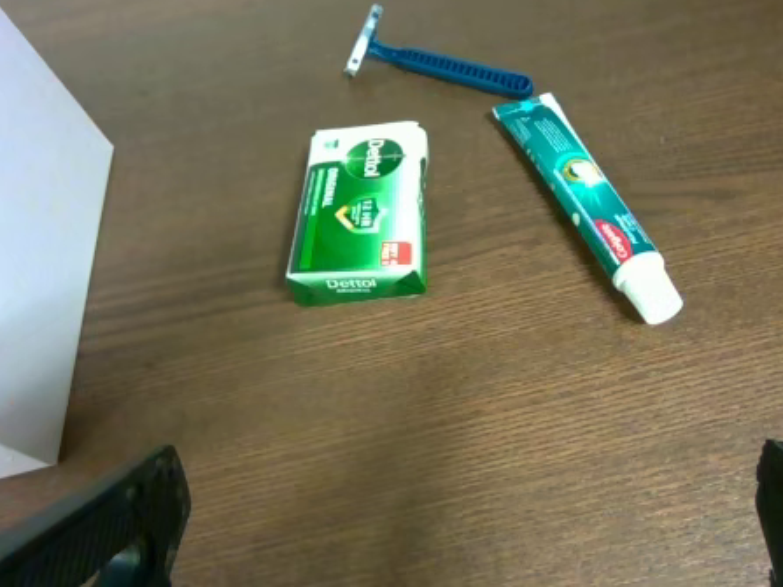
- Which direction, left or right, would a camera pan that heads toward the toothpaste tube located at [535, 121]?
- Right
- Is the green packet located at [359, 261] in the direction the gripper goes when it moves left in the camera image?
- Yes
- Which side edge, right or left, could the toothpaste tube reach only after the longer sideways trip?
- Left
